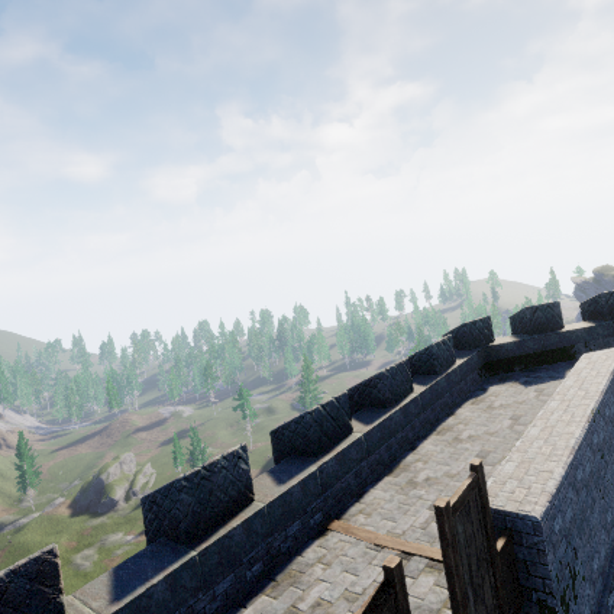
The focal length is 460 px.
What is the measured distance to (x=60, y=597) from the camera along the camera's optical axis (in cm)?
608

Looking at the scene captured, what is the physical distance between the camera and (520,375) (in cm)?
1577

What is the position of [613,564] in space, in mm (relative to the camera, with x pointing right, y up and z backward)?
(5651, -4650, -8892)

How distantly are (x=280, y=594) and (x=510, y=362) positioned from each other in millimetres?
11760

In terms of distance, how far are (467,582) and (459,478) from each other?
4504 mm

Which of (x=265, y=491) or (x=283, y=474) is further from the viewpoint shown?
(x=283, y=474)

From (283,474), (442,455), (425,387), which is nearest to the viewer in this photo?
(283,474)

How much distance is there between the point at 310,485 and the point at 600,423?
6.06 meters

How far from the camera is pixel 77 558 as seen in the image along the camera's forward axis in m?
67.6

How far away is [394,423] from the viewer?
11357 mm

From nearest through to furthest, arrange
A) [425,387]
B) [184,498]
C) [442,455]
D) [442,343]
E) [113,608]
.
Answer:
[113,608]
[184,498]
[442,455]
[425,387]
[442,343]

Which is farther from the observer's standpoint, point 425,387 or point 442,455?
point 425,387

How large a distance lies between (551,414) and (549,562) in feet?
12.2

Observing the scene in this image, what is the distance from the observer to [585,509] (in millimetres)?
8101

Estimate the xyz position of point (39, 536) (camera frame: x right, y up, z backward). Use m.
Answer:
(-37.81, -32.11, -72.96)

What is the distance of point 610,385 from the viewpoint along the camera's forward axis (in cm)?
1085

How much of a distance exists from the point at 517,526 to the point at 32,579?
19.8 ft

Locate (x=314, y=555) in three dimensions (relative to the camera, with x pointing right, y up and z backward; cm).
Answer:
(17, -409, -837)

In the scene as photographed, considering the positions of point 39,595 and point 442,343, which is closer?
point 39,595

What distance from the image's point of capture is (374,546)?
27.2 ft

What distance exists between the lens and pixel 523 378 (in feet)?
50.6

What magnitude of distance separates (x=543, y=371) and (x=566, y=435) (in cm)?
793

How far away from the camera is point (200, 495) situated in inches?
297
